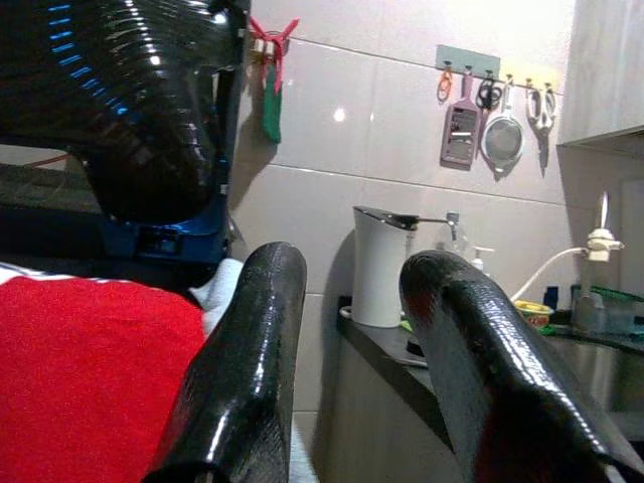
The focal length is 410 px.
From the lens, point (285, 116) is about 90.3 centimetres away.
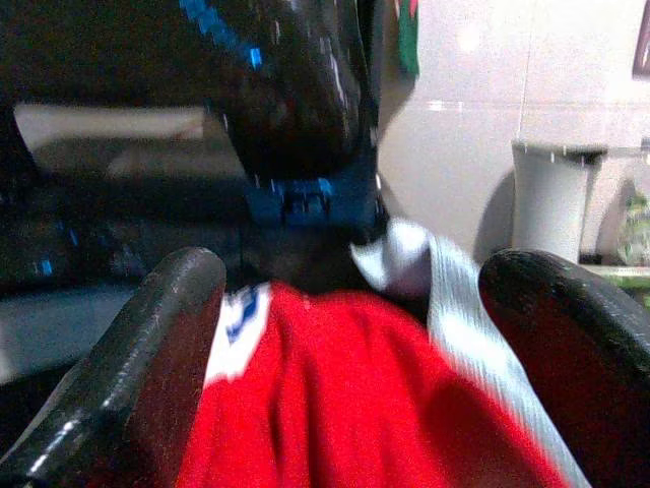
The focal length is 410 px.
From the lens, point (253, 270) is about 51.9 centimetres away.
